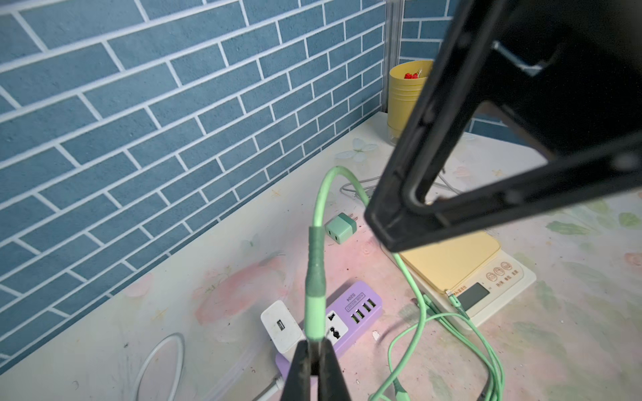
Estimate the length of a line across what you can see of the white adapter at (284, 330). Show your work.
Physical size ≈ 3.3 cm
Edges: (271, 339), (297, 323)
Size in the image = √((297 − 271)² + (339 − 323)²) = 31 px
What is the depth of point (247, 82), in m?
0.448
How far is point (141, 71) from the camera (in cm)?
34.3
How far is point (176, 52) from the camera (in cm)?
35.8
